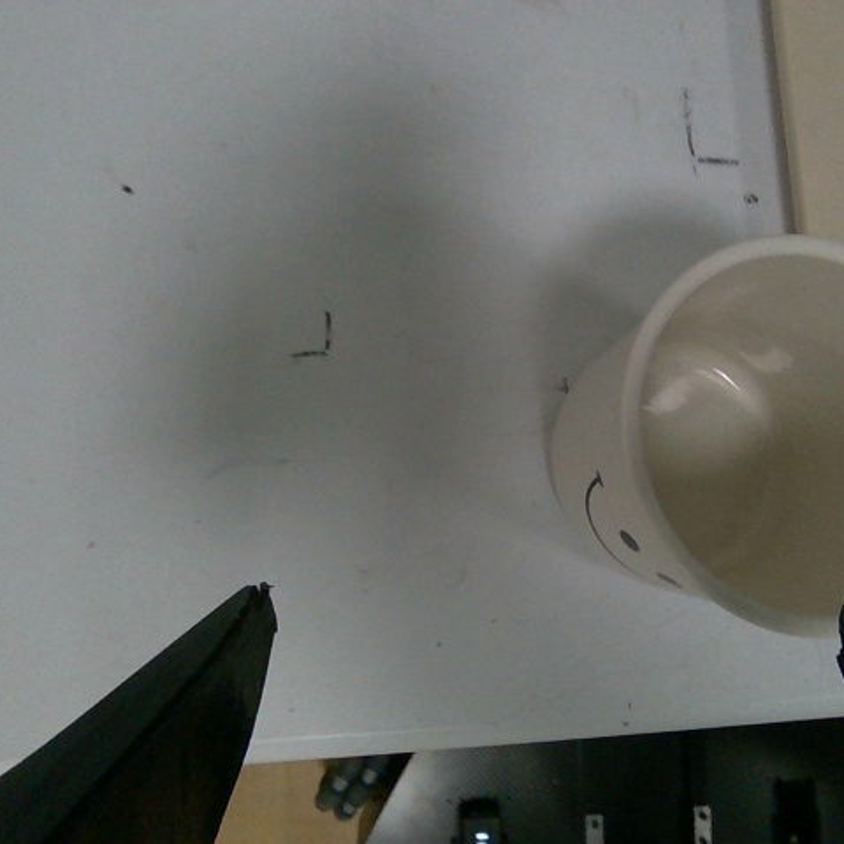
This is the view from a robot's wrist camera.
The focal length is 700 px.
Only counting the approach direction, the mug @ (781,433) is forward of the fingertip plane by 0.131 meters.
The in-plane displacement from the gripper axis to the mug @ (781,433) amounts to 0.096 meters to the right and 0.052 meters down.
